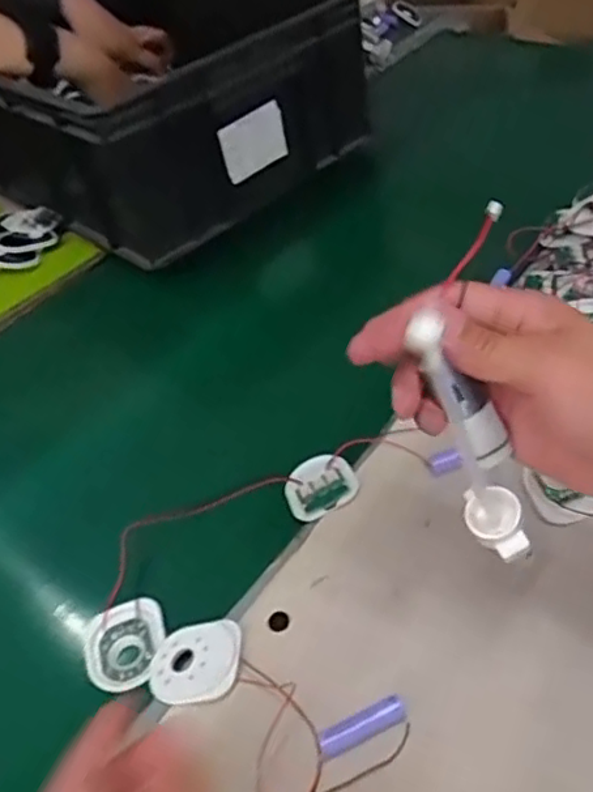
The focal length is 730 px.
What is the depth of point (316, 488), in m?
0.52
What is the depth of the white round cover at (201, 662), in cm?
43.2
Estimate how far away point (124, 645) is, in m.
0.45
